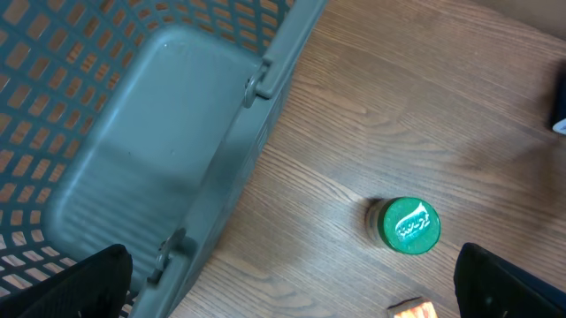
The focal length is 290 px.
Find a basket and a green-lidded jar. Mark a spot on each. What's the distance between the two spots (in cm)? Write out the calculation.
Basket: at (146, 82), depth ≈ 44.4 cm
Green-lidded jar: at (401, 217), depth ≈ 32.6 cm
Offset in the image plane ≈ 39.5 cm
Depth offset = 44.4 - 32.6 = 11.8 cm
Total distance = sqrt(offset in the image plane^2 + depth offset^2) = sqrt(39.5^2 + 11.8^2) = 41.2 cm
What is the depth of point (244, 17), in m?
0.356
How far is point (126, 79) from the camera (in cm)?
43.6
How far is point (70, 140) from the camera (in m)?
0.390
